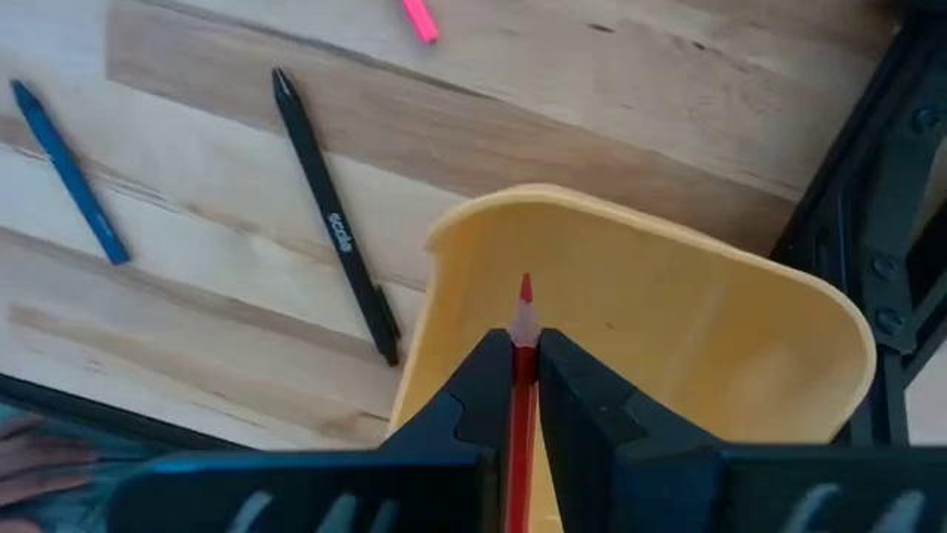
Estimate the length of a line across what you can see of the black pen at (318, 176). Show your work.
Actual size: about 14.4 cm
Opposite edges: (274, 71), (397, 361)
Size in the image = sqrt((397 - 274)^2 + (361 - 71)^2) = 315 px
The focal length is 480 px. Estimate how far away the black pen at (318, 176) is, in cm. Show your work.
Distance from the camera = focal length * actual size / size in the image = 480 * 14.4 / 315 = 21.9 cm
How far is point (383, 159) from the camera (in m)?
0.21
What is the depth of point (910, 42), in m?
0.17
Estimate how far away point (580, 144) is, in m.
0.20
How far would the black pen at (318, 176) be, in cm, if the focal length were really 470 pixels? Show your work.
Distance from the camera = focal length * actual size / size in the image = 470 * 14.4 / 315 = 21.5 cm
